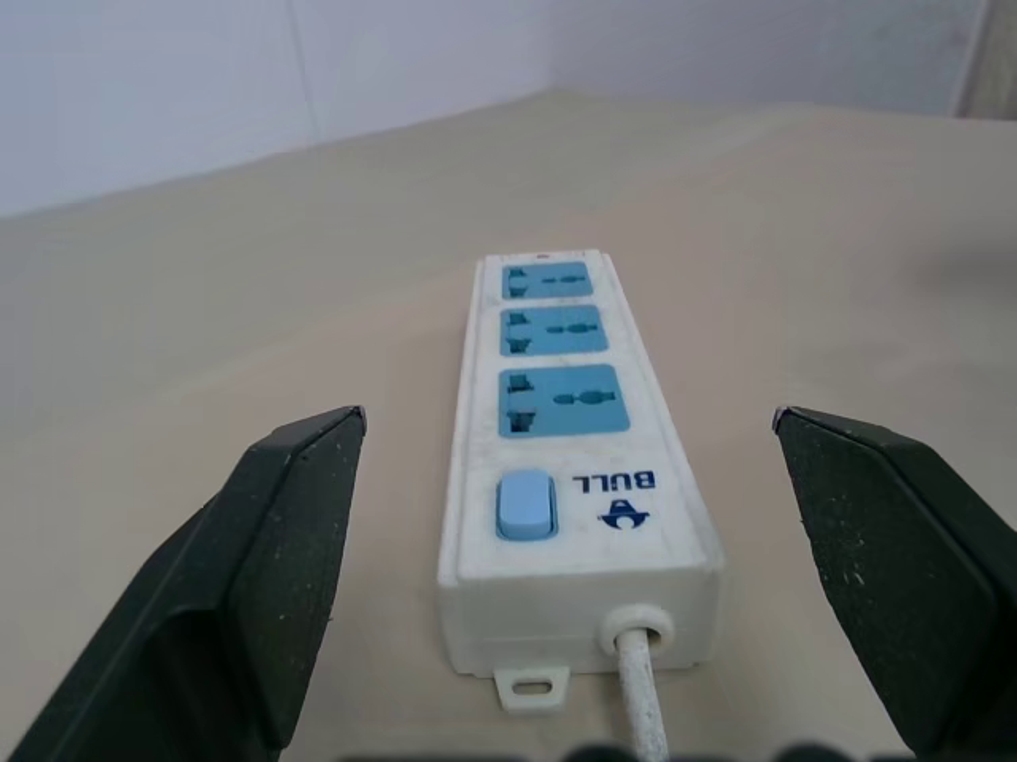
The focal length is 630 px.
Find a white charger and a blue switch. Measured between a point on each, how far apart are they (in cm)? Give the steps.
White charger: at (580, 564), depth ≈ 11.8 cm
Blue switch: at (528, 515), depth ≈ 12.6 cm
Gap in the image plane ≈ 1.2 cm
Depth gap = 12.6 - 11.8 = 0.8 cm
Straight-line distance = sqrt(gap in the image plane^2 + depth gap^2) = sqrt(1.2^2 + 0.8^2) = 1.4 cm
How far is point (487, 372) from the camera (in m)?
0.183
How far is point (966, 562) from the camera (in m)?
0.061
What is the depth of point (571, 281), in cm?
23.4
